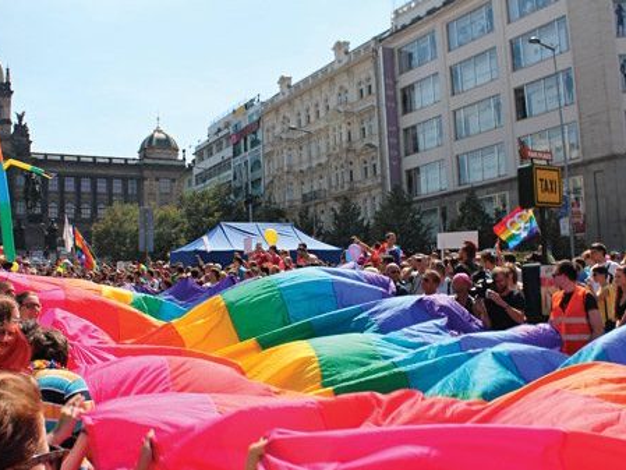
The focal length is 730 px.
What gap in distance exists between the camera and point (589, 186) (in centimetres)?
3929

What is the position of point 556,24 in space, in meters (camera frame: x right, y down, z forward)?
(13.81, -11.92, 41.16)

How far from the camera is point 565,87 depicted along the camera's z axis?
40882 mm

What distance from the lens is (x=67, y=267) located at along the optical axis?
29514 mm

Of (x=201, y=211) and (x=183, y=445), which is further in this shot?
(x=201, y=211)

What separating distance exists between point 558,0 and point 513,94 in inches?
228

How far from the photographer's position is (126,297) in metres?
12.0

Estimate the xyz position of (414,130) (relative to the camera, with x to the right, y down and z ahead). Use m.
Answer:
(7.43, -7.64, 53.07)

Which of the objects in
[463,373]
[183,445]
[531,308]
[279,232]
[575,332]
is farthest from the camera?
[279,232]

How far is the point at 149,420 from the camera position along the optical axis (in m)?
3.83

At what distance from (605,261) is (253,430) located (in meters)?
9.68

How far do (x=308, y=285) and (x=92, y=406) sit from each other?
5835 mm

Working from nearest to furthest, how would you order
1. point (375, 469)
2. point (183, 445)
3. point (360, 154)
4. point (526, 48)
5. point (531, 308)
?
point (375, 469)
point (183, 445)
point (531, 308)
point (526, 48)
point (360, 154)

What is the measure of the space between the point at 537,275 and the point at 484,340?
2682 mm

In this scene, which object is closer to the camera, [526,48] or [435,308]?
[435,308]

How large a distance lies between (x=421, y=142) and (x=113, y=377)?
160 ft

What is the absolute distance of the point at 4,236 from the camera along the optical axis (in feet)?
40.9

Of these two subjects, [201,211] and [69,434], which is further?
[201,211]

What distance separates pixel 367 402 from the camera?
163 inches

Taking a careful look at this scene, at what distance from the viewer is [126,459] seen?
144 inches

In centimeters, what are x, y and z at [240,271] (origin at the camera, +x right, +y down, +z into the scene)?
(-169, 85, 1695)

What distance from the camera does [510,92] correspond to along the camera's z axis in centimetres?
4406

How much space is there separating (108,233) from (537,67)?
2073 inches
